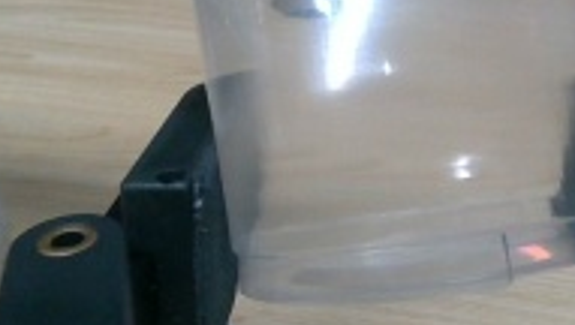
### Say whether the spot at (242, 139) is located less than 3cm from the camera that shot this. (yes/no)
no

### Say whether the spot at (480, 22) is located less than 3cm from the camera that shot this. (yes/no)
no

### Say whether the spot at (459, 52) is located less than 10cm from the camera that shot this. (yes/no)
yes

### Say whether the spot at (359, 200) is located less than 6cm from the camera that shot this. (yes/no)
no

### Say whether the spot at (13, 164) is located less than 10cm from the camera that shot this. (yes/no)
no

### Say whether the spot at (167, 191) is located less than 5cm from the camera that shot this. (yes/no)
no

